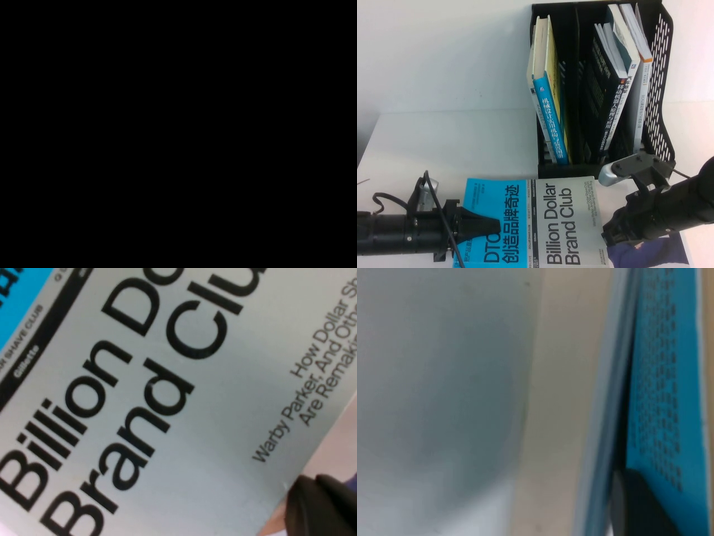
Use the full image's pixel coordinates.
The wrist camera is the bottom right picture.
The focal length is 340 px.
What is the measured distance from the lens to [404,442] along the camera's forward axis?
10.4 centimetres

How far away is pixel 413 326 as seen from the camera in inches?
4.05

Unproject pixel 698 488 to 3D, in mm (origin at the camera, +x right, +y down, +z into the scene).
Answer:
(36, 18, 74)

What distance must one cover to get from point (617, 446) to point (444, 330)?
0.260 feet

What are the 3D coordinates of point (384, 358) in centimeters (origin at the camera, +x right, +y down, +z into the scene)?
(-4.2, -1.3, 9.5)

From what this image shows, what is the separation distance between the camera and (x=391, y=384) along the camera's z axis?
0.098 m

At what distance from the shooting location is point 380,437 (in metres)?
0.096

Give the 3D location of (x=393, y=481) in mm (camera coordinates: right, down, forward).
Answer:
(-42, 23, 102)

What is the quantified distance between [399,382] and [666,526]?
8.1cm

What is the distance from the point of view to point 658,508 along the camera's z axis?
8.2cm

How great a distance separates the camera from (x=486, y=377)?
13.0cm

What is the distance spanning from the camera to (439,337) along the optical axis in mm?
111

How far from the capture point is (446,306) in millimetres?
112

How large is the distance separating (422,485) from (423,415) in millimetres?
22

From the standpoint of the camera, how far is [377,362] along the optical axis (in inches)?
3.67

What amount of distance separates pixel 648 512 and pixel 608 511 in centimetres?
6.2
